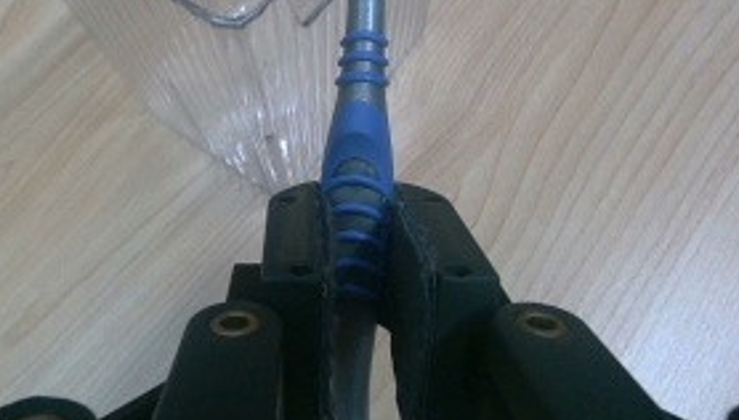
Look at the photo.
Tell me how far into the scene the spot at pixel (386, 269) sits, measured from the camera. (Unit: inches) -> Approximately 4.0 inches
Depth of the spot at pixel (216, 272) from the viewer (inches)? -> Approximately 8.2 inches
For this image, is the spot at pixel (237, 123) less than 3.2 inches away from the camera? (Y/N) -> N
